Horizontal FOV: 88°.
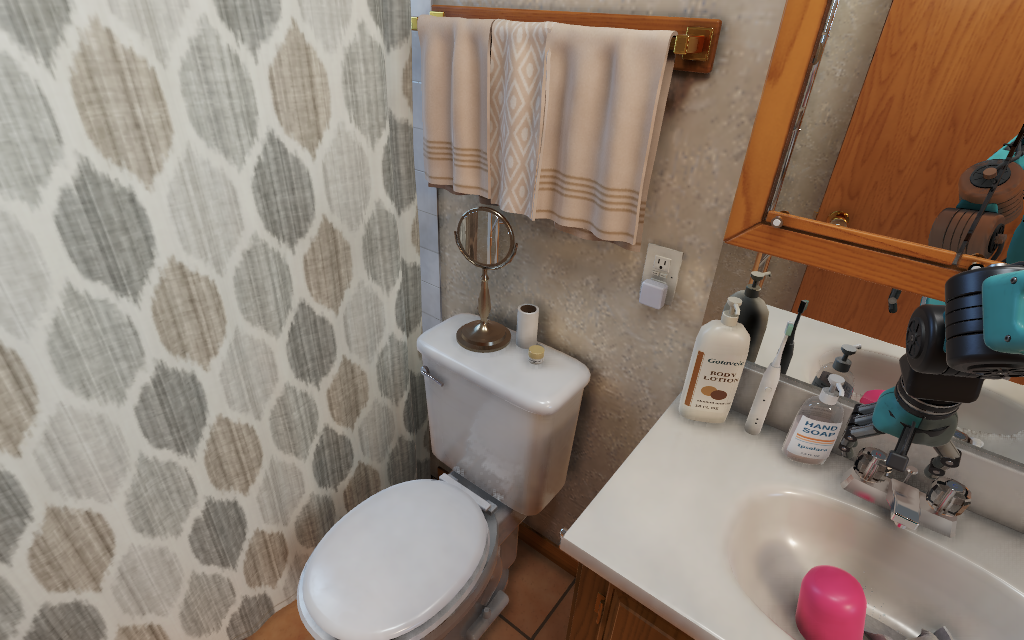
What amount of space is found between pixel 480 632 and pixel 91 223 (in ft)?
4.371

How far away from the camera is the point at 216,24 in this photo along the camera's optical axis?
0.870 meters

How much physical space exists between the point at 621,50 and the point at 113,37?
2.522 ft

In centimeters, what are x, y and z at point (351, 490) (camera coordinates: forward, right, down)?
(155.9, -47.5, 50.4)

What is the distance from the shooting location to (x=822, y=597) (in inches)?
30.09

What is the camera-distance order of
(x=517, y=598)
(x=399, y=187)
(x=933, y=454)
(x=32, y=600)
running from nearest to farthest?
(x=933, y=454) < (x=32, y=600) < (x=399, y=187) < (x=517, y=598)

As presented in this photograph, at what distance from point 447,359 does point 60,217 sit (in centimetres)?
75.1

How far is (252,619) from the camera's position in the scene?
4.667 feet

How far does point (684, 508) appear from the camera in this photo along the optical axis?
854mm

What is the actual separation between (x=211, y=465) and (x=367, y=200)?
2.258ft

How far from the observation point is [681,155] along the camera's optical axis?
95.7 centimetres

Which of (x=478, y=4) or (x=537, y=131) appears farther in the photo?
(x=478, y=4)

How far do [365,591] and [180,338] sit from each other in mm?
647

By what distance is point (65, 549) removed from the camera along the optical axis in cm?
97.0

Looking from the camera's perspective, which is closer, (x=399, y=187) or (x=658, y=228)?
(x=658, y=228)

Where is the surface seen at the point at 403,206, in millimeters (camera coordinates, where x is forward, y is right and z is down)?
(1352, -278, -291)

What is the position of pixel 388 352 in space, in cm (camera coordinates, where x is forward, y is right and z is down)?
(147.1, -34.5, 9.1)

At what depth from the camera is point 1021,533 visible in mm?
839

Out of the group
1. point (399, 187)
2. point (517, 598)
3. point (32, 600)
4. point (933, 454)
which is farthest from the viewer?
point (517, 598)

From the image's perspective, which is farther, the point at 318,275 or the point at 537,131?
the point at 318,275

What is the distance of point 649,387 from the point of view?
1.202 meters

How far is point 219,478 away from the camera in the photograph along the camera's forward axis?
1195 millimetres

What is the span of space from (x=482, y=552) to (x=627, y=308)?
663 millimetres
